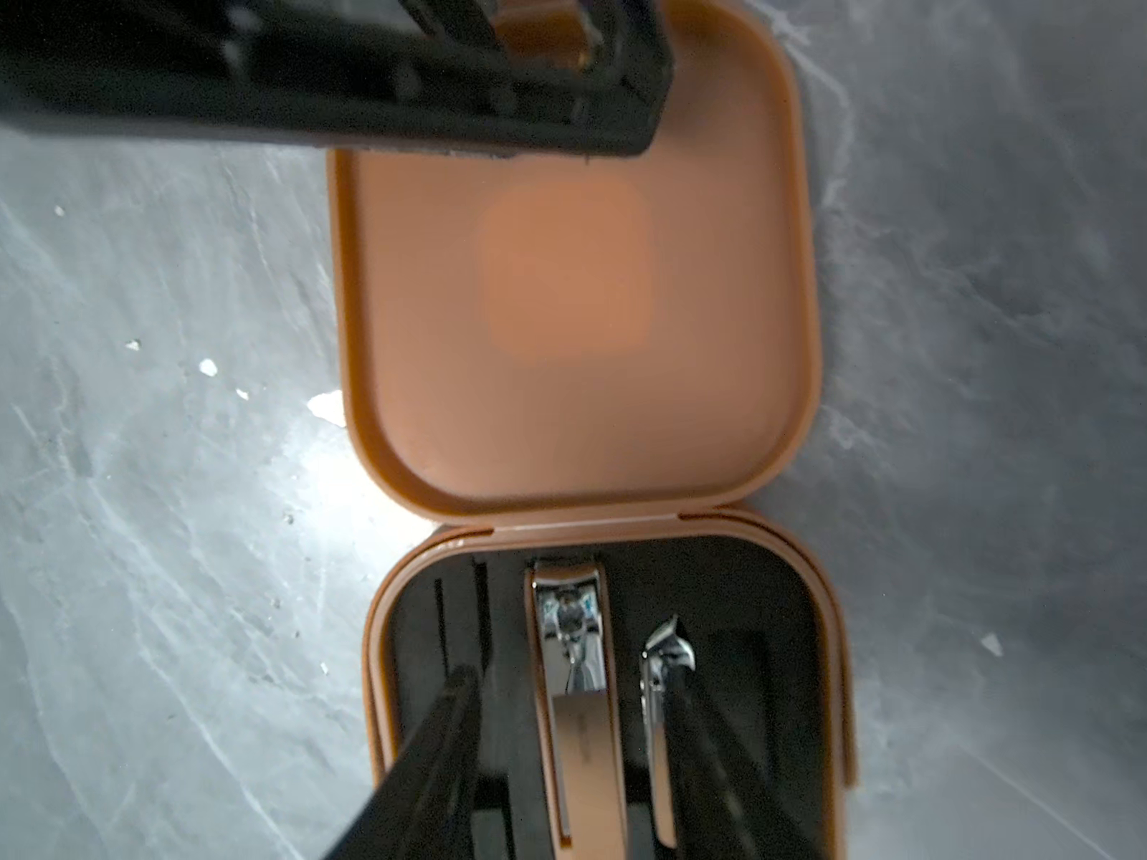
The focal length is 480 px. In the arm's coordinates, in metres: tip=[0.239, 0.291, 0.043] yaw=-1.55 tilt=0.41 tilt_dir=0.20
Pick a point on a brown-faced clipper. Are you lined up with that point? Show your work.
Brown-faced clipper: pixel (575, 610)
Spot straight below the gripper: (555, 659)
Error right in the picture ≈ 0.004 m
Error up in the picture ≈ 0.010 m
Picture right, in the arm's axes = (cos(yaw), sin(yaw)) = (cos(-1.55), sin(-1.55)) = (0.021, -1.000)
Picture up, in the arm's axes = (-sin(yaw), cos(yaw)) = (1.000, 0.021)
Move = error right × picture right + error up × picture up = 0.004 × (0.021, -1.000) + 0.010 × (1.000, 0.021) = (0.010, -0.004) m
Goal = tip + move = (0.239, 0.291) + (0.010, -0.004) = (0.249, 0.287) m
Distance to move = √(0.010² + (-0.004)²) = 0.011 m
Lined up (within 0.02 m)? 0.011 < 0.02, so yes
